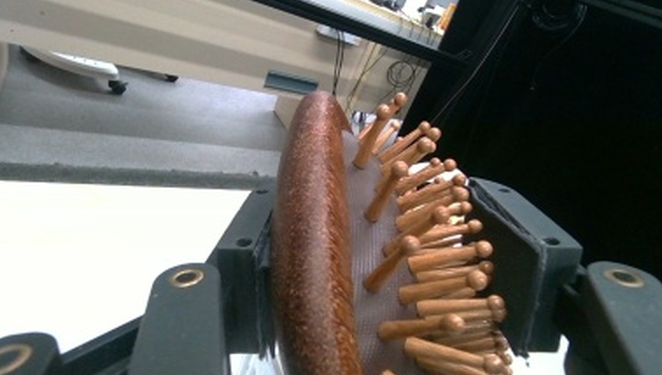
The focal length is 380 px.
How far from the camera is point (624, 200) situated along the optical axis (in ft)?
3.52

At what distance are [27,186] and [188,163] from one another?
116.0 centimetres

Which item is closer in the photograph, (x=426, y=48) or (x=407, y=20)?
(x=426, y=48)

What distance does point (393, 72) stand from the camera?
1.56 m

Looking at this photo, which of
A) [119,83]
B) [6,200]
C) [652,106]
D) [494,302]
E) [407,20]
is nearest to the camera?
[494,302]

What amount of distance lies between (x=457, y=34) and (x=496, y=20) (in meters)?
0.12

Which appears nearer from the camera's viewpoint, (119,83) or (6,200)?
(6,200)

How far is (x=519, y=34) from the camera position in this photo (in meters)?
1.23

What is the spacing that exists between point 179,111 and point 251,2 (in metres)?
0.71

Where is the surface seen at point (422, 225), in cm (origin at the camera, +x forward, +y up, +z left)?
(9.2, -0.9, -2.2)

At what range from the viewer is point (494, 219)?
0.09 meters

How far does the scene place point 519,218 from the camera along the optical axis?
0.265 ft

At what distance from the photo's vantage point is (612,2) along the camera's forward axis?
3.427 ft

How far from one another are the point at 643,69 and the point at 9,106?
196.8cm

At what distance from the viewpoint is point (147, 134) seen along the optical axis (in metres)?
1.47

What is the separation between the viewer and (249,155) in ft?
5.33

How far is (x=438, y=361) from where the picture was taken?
0.252ft

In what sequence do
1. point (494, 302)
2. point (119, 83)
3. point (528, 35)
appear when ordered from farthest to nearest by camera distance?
1. point (119, 83)
2. point (528, 35)
3. point (494, 302)

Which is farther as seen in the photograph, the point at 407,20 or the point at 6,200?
the point at 407,20

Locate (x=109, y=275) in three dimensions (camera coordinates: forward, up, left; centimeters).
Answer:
(24.3, -5.6, 14.0)

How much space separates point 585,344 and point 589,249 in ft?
4.38

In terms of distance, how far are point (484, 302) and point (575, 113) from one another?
4.478 feet

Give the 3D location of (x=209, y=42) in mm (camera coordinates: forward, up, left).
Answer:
(1216, 461, 388)
